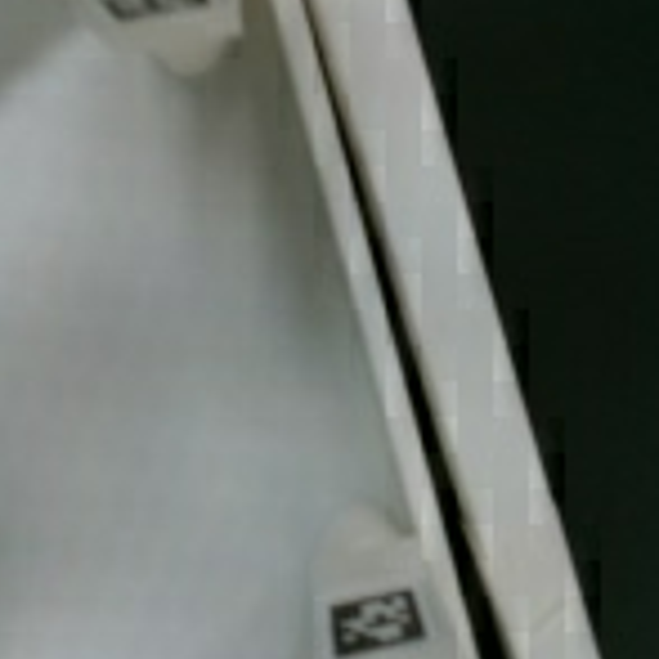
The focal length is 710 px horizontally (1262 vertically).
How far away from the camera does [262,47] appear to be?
0.672 feet

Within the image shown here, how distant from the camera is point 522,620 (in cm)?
19.1

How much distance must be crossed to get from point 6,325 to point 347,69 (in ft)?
0.349

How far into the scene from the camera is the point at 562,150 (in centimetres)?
21.2

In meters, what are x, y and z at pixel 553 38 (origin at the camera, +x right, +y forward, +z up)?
(0.067, 0.211, 0.049)

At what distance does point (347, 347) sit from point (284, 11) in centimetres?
5.9

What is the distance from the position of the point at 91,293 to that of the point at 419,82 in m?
0.099

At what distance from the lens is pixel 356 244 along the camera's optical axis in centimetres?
18.3

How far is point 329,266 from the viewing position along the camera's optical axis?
0.687 ft

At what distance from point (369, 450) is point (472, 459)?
3.7cm

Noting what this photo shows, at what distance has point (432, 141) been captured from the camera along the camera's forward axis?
0.182 metres

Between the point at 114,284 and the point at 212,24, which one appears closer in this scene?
the point at 212,24

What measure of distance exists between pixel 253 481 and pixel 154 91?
69 mm

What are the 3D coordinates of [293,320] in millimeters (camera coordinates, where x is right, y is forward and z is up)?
(-11, 210, 1)

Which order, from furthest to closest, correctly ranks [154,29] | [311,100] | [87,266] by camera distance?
[87,266], [311,100], [154,29]

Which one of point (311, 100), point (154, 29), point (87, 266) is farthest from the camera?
point (87, 266)

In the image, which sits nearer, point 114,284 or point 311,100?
point 311,100

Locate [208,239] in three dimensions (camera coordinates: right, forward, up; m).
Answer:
(-0.035, 0.208, 0.015)

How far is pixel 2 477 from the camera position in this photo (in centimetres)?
20.9

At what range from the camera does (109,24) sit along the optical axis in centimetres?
14.1

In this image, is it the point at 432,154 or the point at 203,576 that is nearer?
the point at 432,154

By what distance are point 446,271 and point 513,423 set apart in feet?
0.097

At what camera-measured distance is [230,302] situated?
20.9 centimetres
